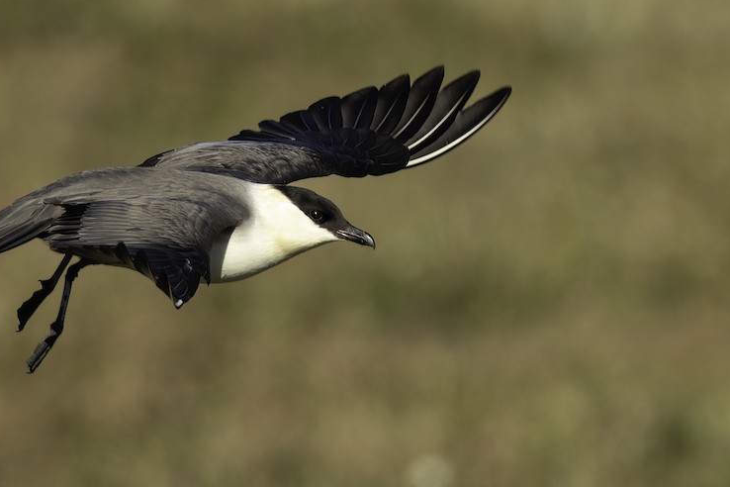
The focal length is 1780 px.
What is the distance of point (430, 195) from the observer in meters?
14.4

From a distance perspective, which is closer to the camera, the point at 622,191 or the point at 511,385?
the point at 511,385

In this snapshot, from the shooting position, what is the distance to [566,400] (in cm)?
1180

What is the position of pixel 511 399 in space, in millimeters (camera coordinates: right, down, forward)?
(980, 1040, 12015)

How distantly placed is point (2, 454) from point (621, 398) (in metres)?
4.16

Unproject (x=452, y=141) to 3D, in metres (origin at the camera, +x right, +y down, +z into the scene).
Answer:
(0.28, -0.33, 5.81)

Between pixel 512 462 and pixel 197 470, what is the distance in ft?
6.48

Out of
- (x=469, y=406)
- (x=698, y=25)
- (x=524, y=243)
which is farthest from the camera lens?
(x=698, y=25)

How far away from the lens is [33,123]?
1502cm

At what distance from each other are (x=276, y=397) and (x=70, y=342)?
153 centimetres

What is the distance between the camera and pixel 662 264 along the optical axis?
46.9ft

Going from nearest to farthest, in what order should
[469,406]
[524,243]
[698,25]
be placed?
[469,406]
[524,243]
[698,25]

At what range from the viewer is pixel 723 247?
567 inches

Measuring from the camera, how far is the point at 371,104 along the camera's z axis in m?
6.12

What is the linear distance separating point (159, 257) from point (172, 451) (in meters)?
7.64

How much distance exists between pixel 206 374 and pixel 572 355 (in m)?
2.64

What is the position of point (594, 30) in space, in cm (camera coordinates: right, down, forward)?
(217, -202, 1697)

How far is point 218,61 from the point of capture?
52.0 ft

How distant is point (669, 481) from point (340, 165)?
6.11 m

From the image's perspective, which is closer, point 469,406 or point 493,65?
point 469,406

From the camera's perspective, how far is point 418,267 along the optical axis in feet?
45.3

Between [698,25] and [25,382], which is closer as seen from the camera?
[25,382]

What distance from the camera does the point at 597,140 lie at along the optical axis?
15302mm
